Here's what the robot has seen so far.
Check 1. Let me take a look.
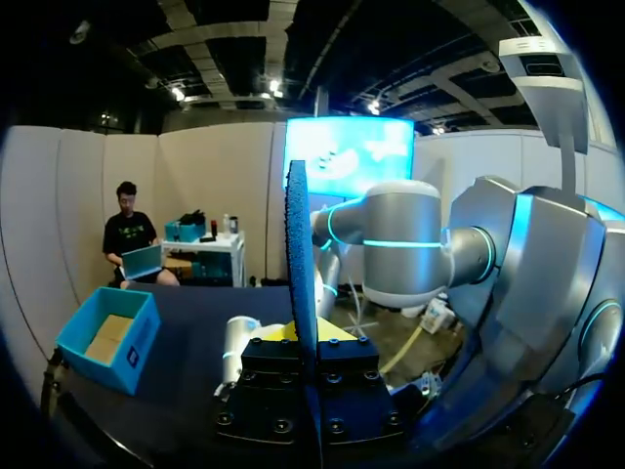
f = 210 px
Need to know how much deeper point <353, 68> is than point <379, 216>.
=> 3.10 m
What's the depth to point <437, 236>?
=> 0.25 m
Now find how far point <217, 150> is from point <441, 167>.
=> 2.89 m
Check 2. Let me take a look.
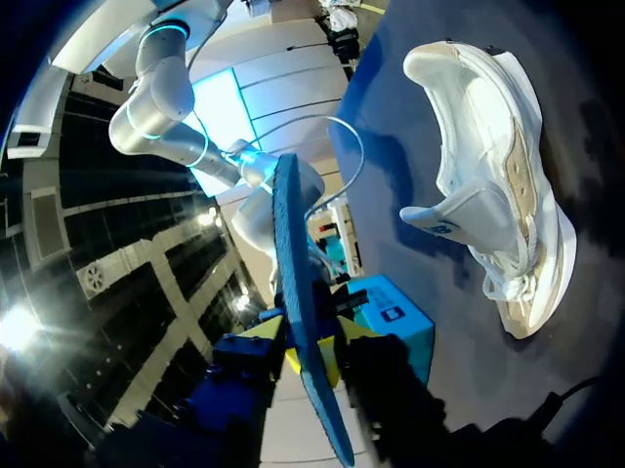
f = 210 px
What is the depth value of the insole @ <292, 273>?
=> 0.08 m
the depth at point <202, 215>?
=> 5.15 m
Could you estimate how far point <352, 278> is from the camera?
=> 1.68 m
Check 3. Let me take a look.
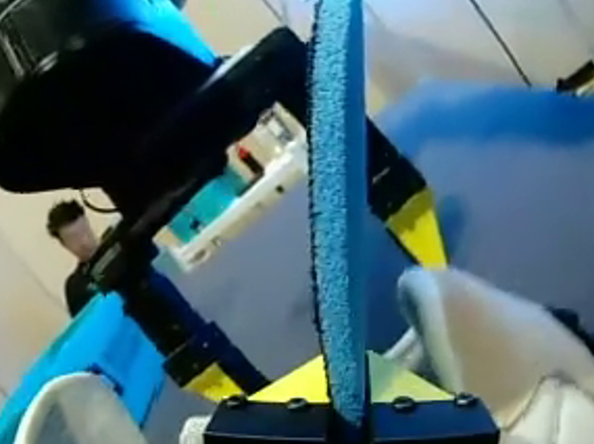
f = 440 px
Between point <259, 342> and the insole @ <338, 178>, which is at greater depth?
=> point <259, 342>
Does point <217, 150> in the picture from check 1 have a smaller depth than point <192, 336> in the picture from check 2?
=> yes
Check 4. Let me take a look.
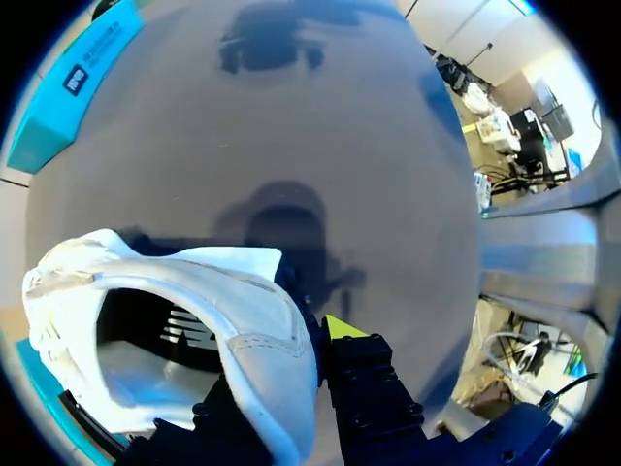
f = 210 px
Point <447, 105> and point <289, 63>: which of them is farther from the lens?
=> point <447, 105>
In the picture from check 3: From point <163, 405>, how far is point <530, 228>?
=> 0.48 m
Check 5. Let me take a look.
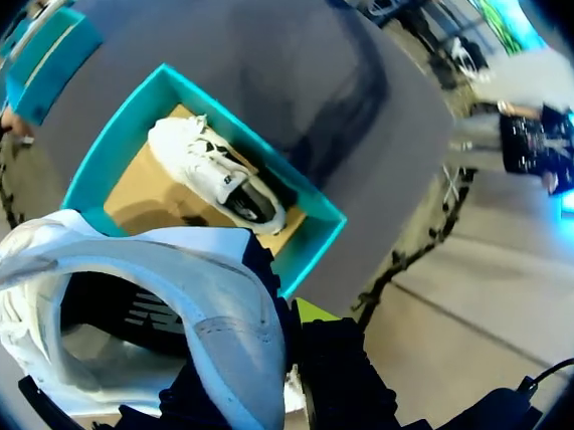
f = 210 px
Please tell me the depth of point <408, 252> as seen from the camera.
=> 1.47 m
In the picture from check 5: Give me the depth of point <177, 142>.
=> 0.29 m
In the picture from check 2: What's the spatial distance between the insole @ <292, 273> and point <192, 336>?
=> 4.84 m
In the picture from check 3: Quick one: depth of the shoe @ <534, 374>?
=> 0.09 m
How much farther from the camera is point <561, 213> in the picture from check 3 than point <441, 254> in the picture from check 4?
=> 0.07 m
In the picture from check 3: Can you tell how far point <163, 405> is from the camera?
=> 0.52 m
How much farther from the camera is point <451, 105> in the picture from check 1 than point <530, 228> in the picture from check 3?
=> 3.42 m
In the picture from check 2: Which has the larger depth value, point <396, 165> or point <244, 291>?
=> point <244, 291>
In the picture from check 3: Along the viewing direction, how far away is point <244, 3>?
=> 2.08 m
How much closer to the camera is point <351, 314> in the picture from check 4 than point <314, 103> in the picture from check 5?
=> 0.24 m
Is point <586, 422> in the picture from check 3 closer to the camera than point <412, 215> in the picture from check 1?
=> yes
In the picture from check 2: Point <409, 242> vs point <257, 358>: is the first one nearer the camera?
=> no
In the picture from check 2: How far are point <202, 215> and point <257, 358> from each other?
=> 5.93 m
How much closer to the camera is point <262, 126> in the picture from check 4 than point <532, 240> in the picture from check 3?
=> 0.09 m
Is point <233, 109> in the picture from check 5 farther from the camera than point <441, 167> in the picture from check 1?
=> no
